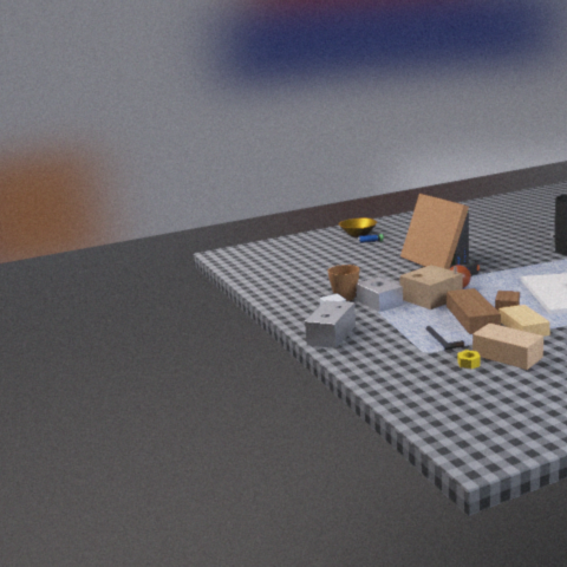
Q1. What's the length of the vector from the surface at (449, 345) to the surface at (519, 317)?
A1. 4.6 in.

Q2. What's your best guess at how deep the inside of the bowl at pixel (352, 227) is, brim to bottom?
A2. 1.0 in.

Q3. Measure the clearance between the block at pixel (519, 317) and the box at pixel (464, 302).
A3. 0.4 in.

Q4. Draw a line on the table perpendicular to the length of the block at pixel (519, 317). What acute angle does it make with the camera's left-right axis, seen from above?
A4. 9°.

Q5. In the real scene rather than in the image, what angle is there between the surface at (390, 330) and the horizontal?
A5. 0°.

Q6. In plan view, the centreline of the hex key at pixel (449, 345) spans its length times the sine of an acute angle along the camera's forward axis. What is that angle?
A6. 79°.

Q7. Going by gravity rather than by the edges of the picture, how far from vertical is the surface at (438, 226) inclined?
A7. 23°.

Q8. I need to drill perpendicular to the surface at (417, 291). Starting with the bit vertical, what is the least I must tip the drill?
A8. 90°.

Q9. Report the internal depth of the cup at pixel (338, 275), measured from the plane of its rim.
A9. 1.9 in.

